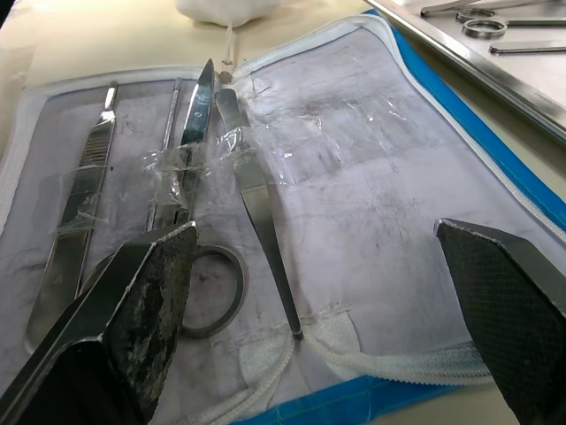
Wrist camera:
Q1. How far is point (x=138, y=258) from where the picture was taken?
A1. 7.0 cm

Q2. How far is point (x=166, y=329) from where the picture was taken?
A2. 7.8 cm

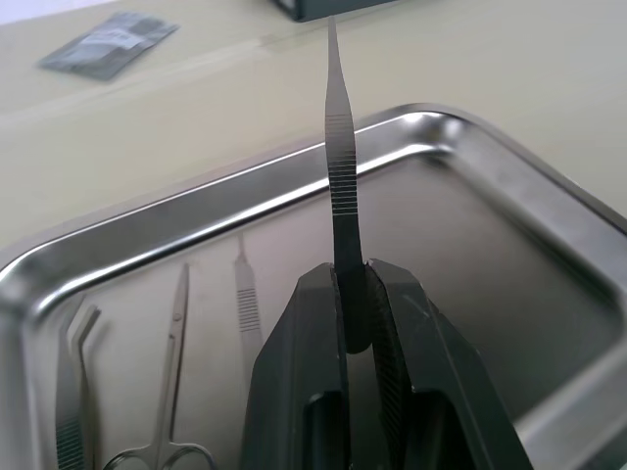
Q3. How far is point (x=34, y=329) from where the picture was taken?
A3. 17.1 cm

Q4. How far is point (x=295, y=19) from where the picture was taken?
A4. 40.9 cm

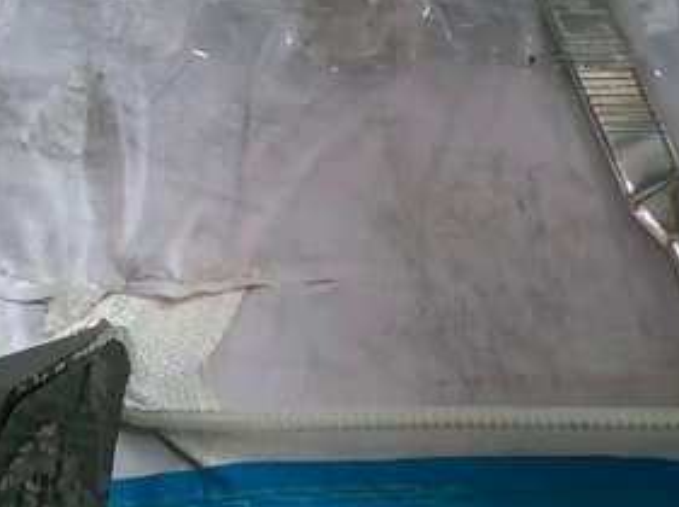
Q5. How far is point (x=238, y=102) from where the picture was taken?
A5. 12.7 cm

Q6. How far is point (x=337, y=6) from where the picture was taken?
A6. 14.2 cm

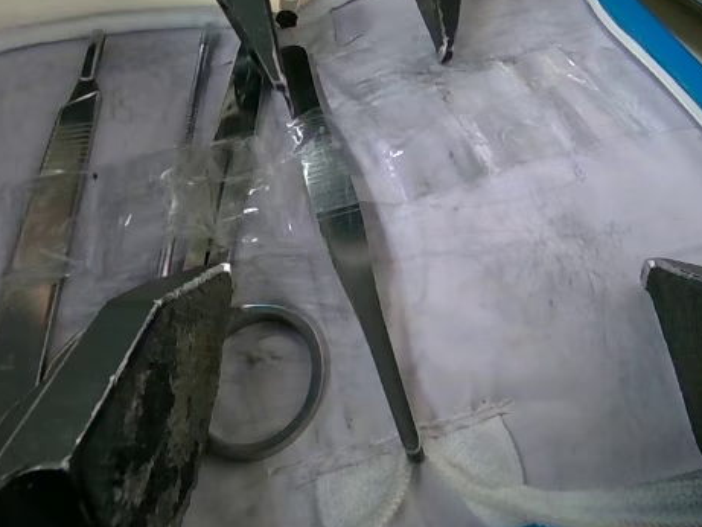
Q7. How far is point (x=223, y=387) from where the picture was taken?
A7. 9.8 cm

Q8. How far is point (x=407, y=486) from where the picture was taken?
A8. 8.5 cm

